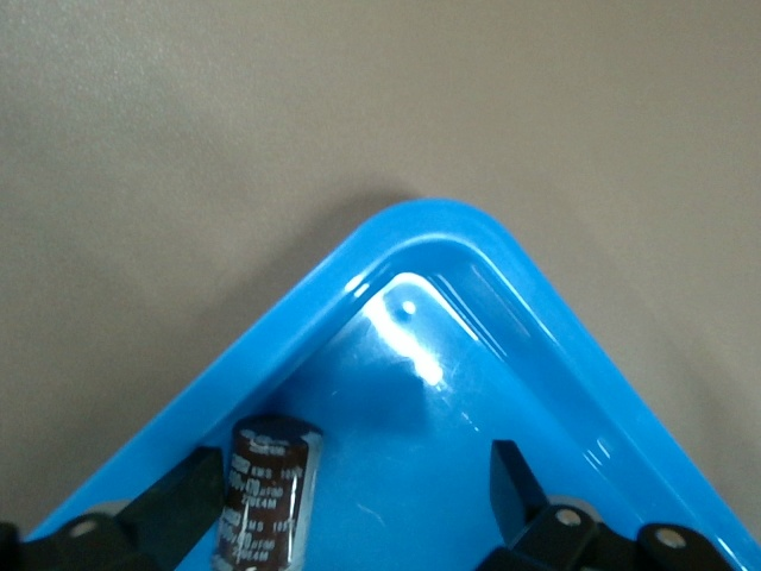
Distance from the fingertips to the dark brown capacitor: 3.6 cm.
